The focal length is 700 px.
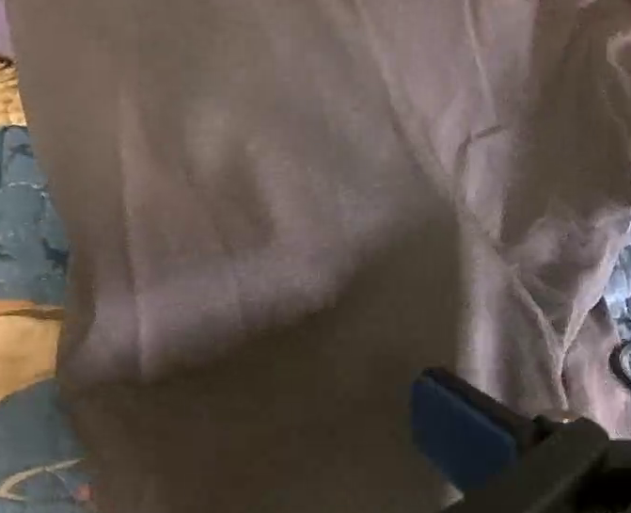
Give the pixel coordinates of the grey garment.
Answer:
[291,76]

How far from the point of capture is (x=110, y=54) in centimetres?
19.1

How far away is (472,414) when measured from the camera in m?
0.115

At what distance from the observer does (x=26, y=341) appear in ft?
0.644

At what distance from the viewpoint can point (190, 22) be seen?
19.0 cm

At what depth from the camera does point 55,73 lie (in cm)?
19.3

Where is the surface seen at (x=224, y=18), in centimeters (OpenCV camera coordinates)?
(-2.5, -6.7, 19.0)

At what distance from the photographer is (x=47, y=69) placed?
0.193 m

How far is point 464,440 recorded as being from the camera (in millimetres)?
116

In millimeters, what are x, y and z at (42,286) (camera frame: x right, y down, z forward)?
(-84, 10, 207)

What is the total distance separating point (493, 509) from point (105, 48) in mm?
168

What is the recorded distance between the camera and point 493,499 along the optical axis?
76 mm
